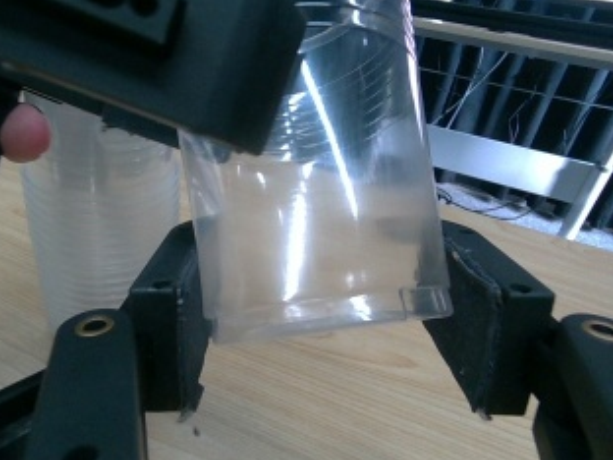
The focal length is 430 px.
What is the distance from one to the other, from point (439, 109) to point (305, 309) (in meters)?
2.04

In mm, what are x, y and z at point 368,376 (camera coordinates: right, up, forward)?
(33, -80, 236)

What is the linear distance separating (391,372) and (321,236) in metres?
0.19

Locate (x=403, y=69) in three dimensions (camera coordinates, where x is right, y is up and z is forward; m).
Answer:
(0.018, 0.030, 0.082)

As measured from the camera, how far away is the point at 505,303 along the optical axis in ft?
0.24

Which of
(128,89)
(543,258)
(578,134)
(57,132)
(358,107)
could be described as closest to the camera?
(128,89)

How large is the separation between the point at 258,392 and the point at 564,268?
0.31 metres

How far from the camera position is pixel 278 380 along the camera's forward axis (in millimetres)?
222

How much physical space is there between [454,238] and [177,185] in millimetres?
144

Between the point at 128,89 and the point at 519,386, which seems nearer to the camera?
the point at 128,89

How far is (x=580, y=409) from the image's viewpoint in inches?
2.39

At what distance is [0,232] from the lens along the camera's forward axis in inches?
11.25

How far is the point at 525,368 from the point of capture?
7.7 centimetres

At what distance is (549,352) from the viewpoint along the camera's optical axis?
7.3 cm

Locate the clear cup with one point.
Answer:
(323,193)

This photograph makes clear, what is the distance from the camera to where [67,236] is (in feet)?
0.58

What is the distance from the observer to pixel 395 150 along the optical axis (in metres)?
0.08

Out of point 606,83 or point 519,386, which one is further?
point 606,83
